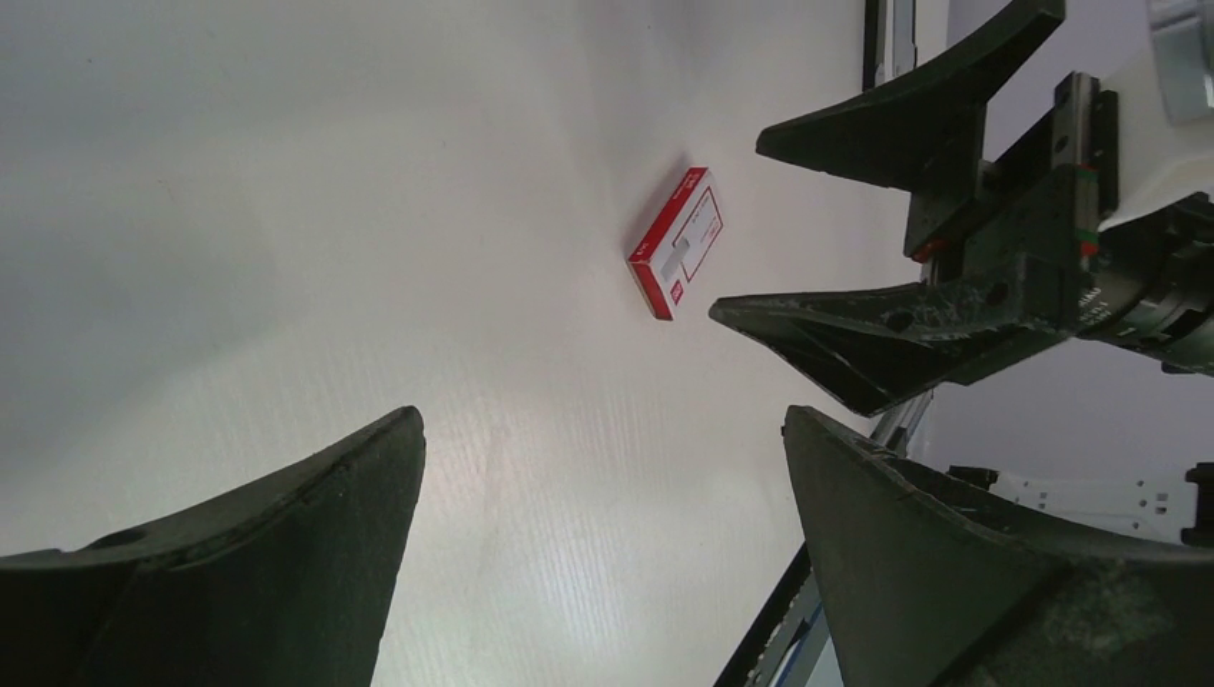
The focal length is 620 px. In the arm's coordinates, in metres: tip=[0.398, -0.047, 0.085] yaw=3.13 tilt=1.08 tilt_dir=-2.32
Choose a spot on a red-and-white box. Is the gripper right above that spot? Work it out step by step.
Red-and-white box: at (667, 256)
Where the gripper would land: (414, 377)
Gap right in the image ≈ 0.133 m
Gap up in the image ≈ 0.035 m
Image right, in the arm's axes = (cos(yaw), sin(yaw)) = (cos(3.13), sin(3.13)) = (-1.000, 0.012)
Image up, in the arm's axes = (-sin(yaw), cos(yaw)) = (-0.012, -1.000)
Move = gap right × image right + gap up × image up = 0.133 × (-1.000, 0.012) + 0.035 × (-0.012, -1.000) = (-0.133, -0.033) m
Goal = tip + move = (0.398, -0.047) + (-0.133, -0.033) = (0.265, -0.080) m
Distance to move = √((-0.133)² + (-0.033)²) = 0.137 m
Lined up (within 0.02 m)? 0.137 ≥ 0.02, so no
